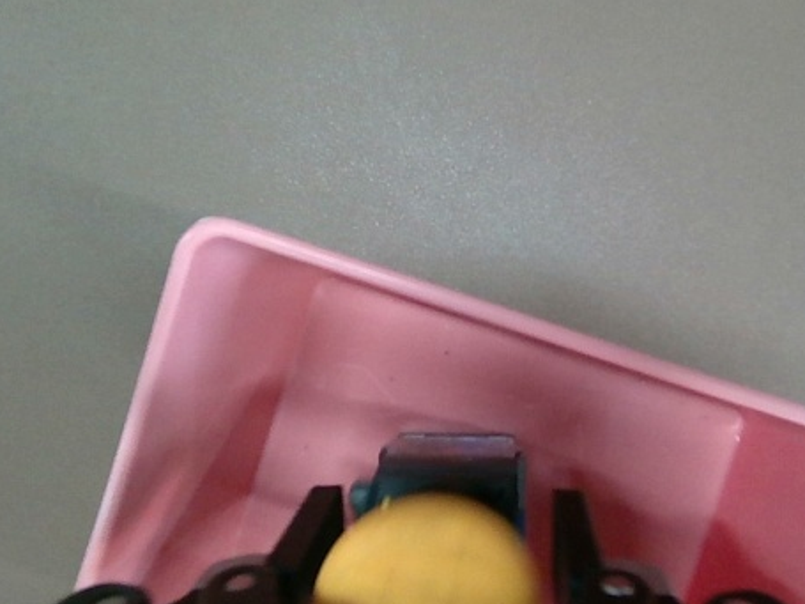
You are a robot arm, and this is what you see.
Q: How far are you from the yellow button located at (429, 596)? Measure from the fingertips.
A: 4.8 centimetres.
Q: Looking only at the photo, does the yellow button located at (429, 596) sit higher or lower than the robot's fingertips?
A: Lower.
